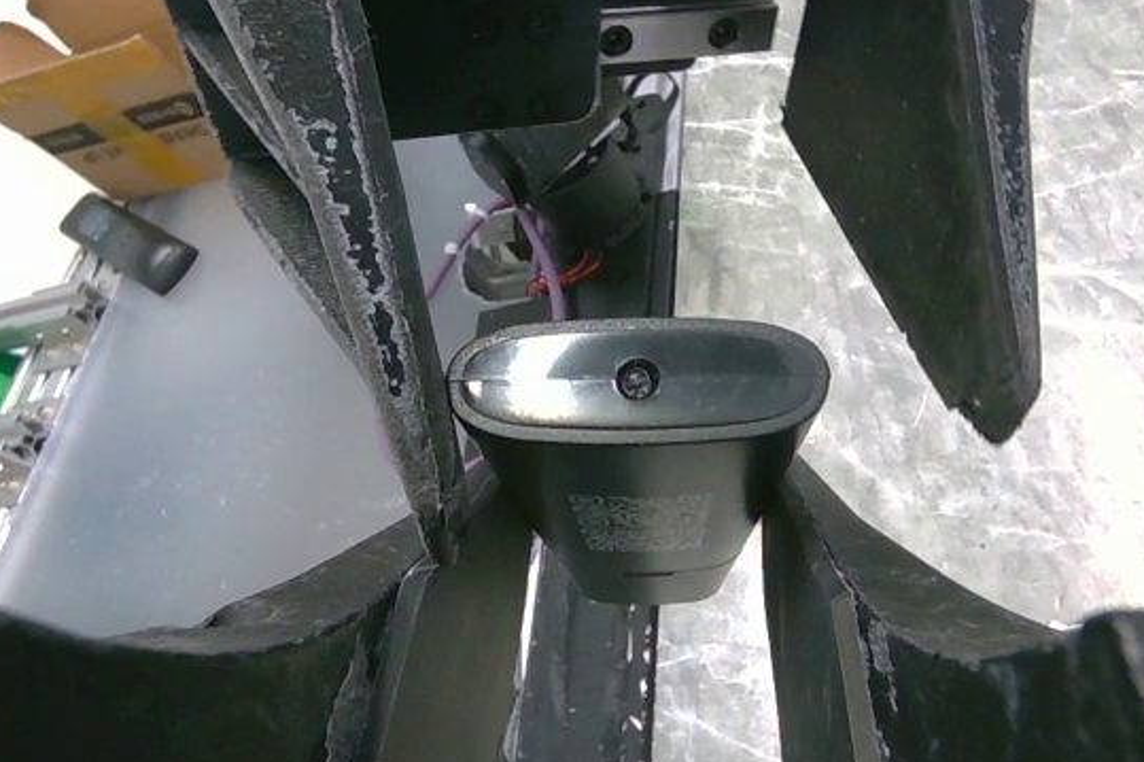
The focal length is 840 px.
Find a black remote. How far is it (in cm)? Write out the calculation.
Pixel: (134, 247)
Opposite edges: (112, 267), (140, 219)
Apparent span = √((140 − 112)² + (267 − 219)²) = 56 px
Physical span ≈ 4.6 cm
Depth = focal length × physical span ÷ apparent span = 840 × 4.6 ÷ 56 = 69.0 cm
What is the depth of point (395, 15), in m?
0.126
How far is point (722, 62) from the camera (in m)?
0.565
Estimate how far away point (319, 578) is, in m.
0.087
